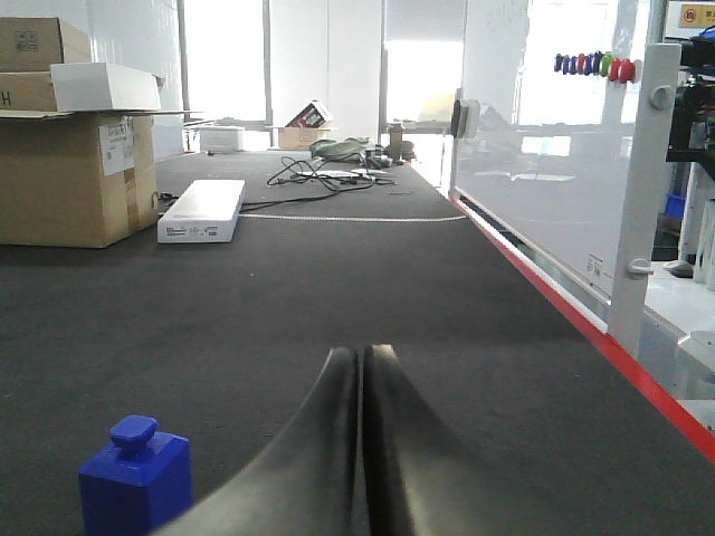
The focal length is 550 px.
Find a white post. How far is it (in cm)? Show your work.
Location: (639, 201)
Edges: (625, 195), (664, 201)
Size in the image = √((664 − 625)² + (201 − 195)²) = 39 px
Physical size ≈ 4.5 cm
Depth = focal length × physical size / size in the image = 550 × 4.5 / 39 = 63.5 cm
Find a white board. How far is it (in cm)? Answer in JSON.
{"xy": [536, 190], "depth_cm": 101.2}
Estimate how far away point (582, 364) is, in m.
0.601
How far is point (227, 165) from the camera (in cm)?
256.6
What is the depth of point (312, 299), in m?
0.784
